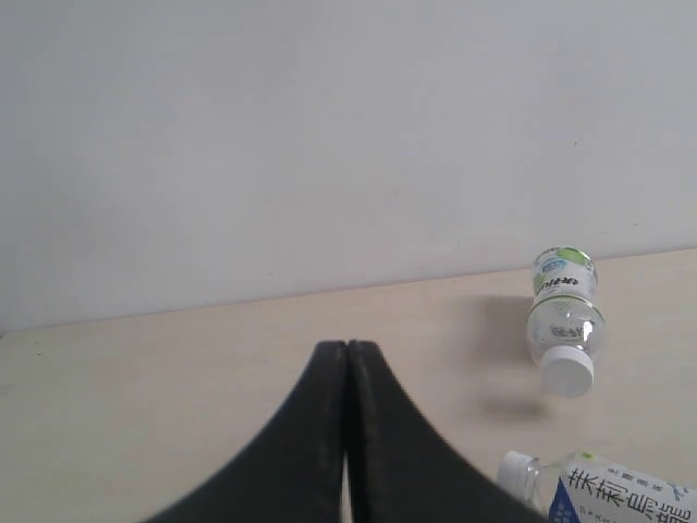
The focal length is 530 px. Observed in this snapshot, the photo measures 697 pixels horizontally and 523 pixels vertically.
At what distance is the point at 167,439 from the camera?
0.48 m

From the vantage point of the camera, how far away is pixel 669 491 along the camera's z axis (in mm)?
297

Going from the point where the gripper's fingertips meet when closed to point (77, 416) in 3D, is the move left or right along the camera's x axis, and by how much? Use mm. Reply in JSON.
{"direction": "left", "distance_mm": 263}

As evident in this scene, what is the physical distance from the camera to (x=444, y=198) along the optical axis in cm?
69.1

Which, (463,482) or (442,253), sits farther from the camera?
(442,253)

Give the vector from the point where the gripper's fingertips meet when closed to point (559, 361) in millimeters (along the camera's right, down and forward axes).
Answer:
(170, 68, 315)

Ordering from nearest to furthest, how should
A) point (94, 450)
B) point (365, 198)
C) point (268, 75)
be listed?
point (94, 450) < point (268, 75) < point (365, 198)

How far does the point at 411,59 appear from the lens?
61.7 centimetres

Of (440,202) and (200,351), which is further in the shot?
(440,202)

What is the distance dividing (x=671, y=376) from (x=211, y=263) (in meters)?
0.52

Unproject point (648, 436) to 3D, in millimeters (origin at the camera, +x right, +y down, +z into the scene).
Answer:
(236, 156, 424)

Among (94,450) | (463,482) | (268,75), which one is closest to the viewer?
(463,482)

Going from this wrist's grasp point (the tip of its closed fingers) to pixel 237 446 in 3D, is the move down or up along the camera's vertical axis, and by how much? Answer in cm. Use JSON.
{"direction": "down", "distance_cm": 14.7}

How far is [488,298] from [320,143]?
0.28m

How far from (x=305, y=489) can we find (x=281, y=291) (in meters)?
0.67

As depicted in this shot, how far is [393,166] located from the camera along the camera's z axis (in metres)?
0.67

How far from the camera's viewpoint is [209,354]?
0.61m

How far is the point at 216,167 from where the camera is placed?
2.127 feet

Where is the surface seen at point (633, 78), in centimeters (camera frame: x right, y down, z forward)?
(34.4, -19.0, 65.0)

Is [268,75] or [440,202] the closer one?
[268,75]

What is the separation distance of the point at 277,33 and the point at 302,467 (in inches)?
23.09

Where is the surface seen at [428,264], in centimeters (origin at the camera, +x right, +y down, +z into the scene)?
(11.1, 3.7, 72.7)

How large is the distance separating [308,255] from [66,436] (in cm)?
33.4

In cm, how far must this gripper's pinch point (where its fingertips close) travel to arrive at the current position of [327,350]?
1.5

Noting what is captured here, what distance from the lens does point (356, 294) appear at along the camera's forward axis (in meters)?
0.71

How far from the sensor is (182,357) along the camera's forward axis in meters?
0.61

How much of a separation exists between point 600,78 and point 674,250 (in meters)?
0.28
